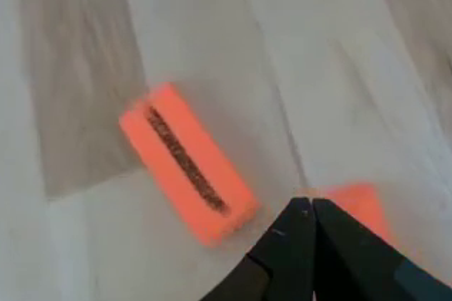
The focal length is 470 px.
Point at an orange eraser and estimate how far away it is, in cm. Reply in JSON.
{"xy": [192, 171], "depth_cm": 14.2}
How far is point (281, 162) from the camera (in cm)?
14.8
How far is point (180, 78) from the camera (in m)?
0.163
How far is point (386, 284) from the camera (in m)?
0.066
